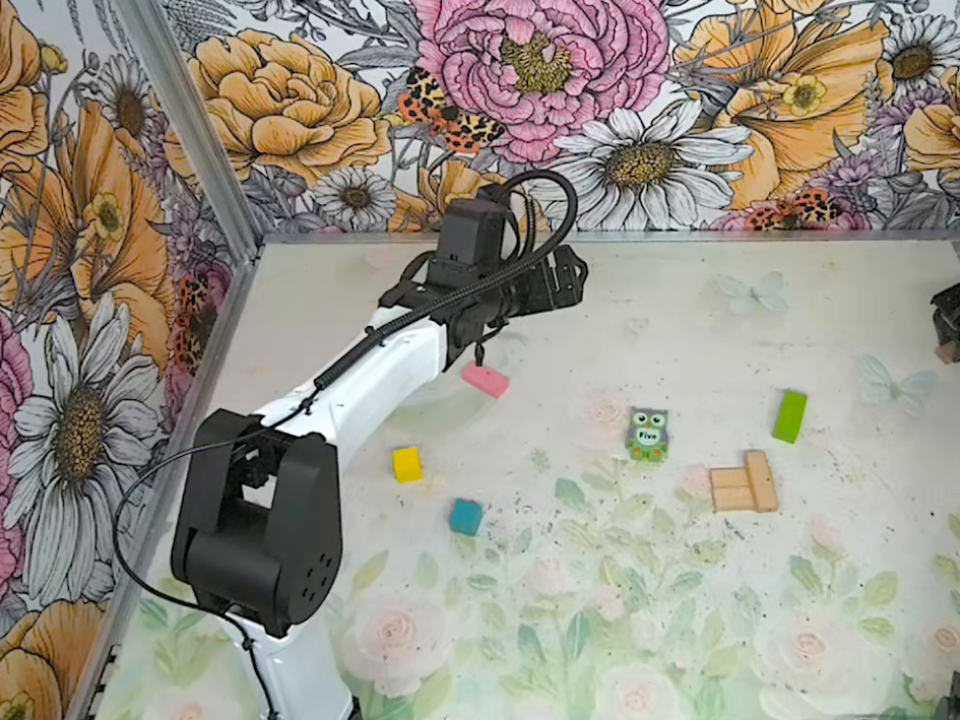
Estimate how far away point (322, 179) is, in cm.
119.5
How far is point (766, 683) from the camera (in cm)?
81.6
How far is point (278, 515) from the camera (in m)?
0.487
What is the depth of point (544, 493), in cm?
96.3
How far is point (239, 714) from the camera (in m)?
0.800
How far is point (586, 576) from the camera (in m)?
0.893
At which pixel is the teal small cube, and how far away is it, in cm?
(465, 517), 93.4 cm
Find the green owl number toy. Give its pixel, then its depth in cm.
(647, 436), 98.6 cm
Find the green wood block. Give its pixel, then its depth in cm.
(790, 405), 101.5 cm
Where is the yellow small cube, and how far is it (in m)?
(407, 460), 0.970 m
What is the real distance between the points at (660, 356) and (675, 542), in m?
0.273
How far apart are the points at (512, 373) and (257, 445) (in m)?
0.570
